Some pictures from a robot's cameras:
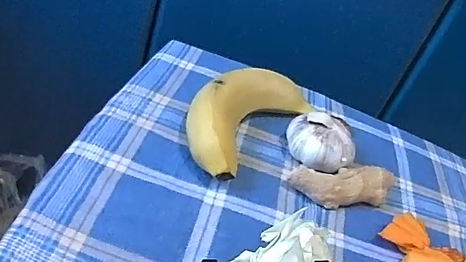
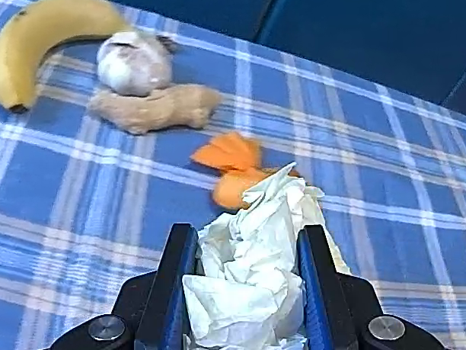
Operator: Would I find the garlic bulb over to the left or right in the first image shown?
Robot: Right
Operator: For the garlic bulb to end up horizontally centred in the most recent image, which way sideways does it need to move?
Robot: Right
